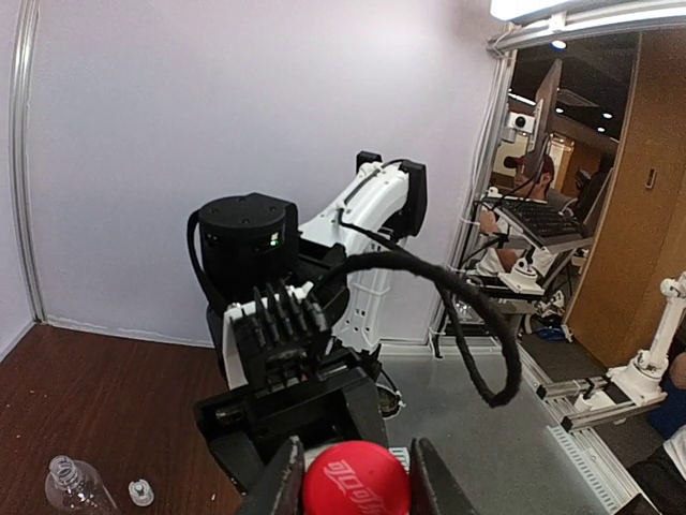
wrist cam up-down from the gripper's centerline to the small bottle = down by 8 inches
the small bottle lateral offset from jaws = left by 11 inches
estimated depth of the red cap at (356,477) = 3 inches
